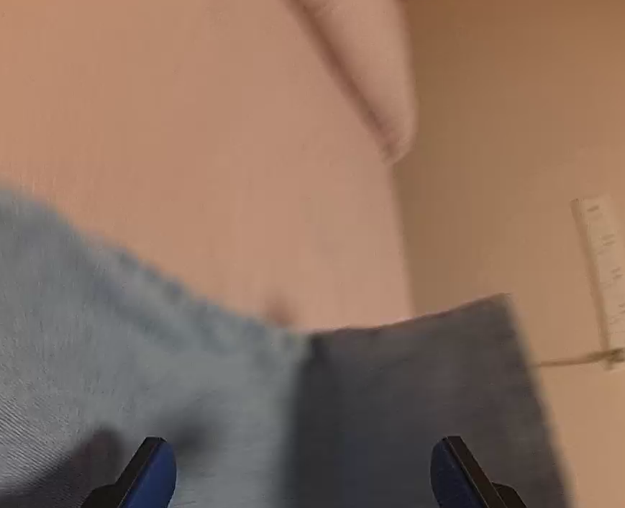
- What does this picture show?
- A blurry close view of blue-grey and dark grey fabric in front of a gripper, with a pale tan surface behind and a white strip-like object with a cord at the right.
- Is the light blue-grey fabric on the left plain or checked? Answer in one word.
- Plain
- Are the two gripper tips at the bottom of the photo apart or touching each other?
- They are apart.
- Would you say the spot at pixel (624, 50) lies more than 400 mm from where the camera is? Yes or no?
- Yes
